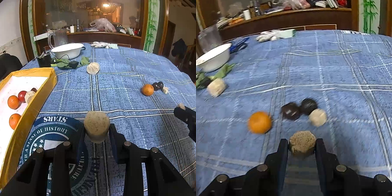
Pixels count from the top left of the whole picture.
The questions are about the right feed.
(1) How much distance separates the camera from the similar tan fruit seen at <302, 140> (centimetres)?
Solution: Maybe 11.3 cm.
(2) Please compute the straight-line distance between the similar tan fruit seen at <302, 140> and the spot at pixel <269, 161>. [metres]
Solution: I'd say 0.039 m.
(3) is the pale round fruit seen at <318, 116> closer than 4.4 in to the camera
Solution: Nope.
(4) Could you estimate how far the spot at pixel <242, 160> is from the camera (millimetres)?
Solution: It's about 151 mm away.
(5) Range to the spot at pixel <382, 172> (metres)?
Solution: I'd say 0.109 m.
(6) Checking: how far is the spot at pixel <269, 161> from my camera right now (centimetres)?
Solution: Roughly 8.2 cm from the viewpoint.
